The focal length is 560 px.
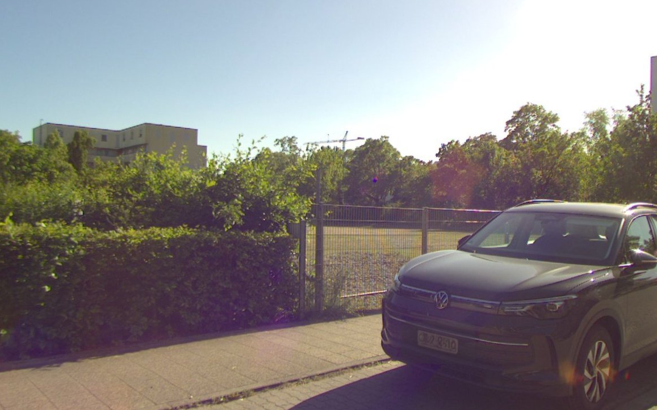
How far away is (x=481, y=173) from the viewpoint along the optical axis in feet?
188

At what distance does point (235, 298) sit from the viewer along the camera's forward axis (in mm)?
7099

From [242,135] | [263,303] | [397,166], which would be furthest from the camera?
[397,166]

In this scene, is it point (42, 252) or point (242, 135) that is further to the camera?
point (242, 135)

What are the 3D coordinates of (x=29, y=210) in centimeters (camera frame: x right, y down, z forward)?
(-489, 9, 922)

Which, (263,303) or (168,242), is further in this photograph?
(263,303)

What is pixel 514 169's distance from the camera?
56091 millimetres

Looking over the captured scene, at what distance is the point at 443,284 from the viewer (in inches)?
177

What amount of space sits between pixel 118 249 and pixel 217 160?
286cm

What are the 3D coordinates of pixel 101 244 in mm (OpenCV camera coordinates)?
(-2316, 387, 5750)

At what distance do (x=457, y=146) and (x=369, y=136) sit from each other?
517 inches

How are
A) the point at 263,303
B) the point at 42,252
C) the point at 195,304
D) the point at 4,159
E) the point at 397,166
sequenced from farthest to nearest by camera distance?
the point at 397,166 > the point at 4,159 > the point at 263,303 > the point at 195,304 > the point at 42,252

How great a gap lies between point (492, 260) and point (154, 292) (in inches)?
140

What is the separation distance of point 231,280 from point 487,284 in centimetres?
375

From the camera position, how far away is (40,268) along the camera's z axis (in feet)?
17.5

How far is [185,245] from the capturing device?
250 inches

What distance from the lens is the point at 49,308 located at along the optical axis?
5.47 m

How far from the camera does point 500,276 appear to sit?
14.4 ft

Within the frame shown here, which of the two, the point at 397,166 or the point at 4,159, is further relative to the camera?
the point at 397,166

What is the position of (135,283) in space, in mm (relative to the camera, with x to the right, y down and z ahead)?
(-2082, 815, 6078)

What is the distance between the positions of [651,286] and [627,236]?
49 centimetres

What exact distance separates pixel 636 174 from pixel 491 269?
50.6m

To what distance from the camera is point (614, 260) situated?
4.75m
